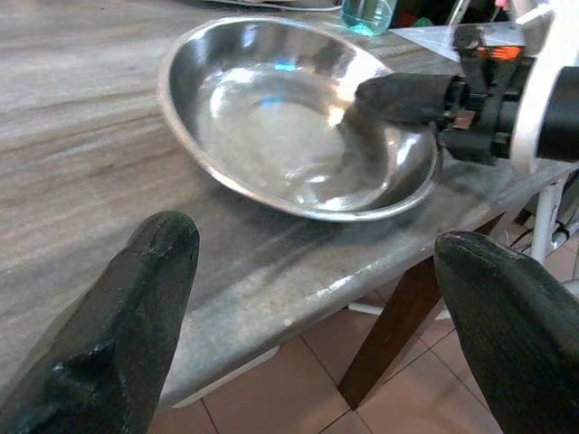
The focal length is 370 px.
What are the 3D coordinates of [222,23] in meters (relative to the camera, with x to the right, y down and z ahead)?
(-0.042, -0.117, 0.223)

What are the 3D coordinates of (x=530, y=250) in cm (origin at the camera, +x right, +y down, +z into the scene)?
(47.0, 6.7, 71.7)

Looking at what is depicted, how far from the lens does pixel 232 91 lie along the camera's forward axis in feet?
0.783

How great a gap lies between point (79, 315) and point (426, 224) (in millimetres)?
165

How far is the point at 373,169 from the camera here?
0.222 metres

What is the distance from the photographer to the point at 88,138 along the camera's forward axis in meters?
0.193

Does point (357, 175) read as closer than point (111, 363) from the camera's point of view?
No

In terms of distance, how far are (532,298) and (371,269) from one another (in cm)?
9.7

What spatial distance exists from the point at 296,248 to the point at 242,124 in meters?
0.099

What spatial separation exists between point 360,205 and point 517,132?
84 mm

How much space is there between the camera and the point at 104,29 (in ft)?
0.998

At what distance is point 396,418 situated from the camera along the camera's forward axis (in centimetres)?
80.9

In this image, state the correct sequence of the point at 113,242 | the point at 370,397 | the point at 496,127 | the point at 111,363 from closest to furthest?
the point at 111,363 < the point at 113,242 < the point at 496,127 < the point at 370,397

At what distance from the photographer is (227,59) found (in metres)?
0.239

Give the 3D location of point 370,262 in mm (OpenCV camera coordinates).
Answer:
(35, 21, 164)

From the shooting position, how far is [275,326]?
0.135 m

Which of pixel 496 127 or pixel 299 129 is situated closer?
pixel 496 127

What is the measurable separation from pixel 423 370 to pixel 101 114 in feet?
3.022

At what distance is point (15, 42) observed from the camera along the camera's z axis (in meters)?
0.261

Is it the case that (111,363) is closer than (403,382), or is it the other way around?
(111,363)

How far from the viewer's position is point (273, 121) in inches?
9.21

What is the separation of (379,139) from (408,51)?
22.5 cm

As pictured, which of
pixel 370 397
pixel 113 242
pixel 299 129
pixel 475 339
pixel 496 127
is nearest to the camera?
pixel 475 339
